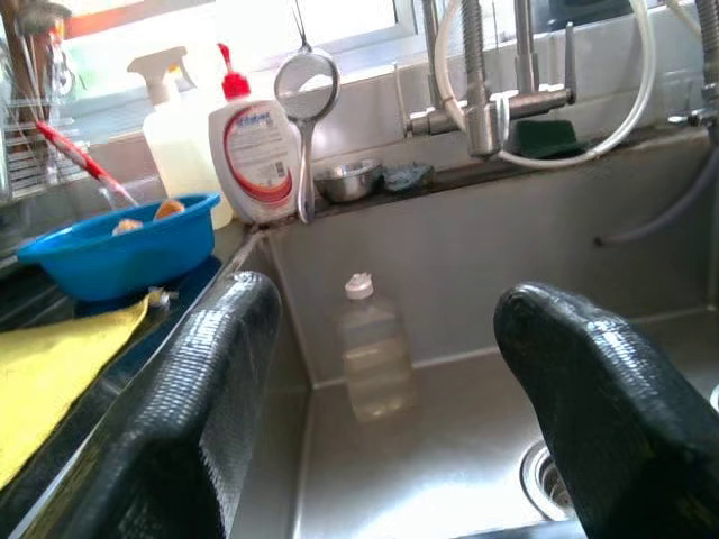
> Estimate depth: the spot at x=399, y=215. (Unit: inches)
20.0 inches
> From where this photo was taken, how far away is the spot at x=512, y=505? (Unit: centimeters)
38.1 centimeters
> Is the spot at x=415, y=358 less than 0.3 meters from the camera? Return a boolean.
False
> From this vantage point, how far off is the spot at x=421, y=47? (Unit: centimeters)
58.0 centimeters
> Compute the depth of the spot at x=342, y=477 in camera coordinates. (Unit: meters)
0.445 meters
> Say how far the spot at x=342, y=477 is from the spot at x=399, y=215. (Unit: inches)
11.1 inches
